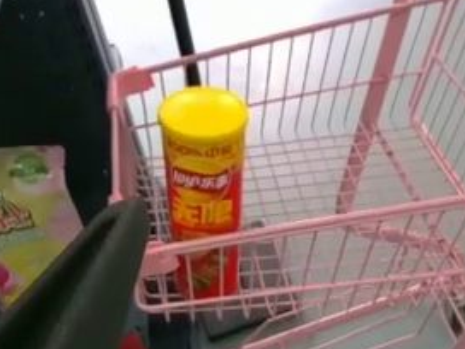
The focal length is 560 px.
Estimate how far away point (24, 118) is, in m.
0.742
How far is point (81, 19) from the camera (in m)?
0.681
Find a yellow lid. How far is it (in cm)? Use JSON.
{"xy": [204, 112], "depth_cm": 42.8}
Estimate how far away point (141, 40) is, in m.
2.102
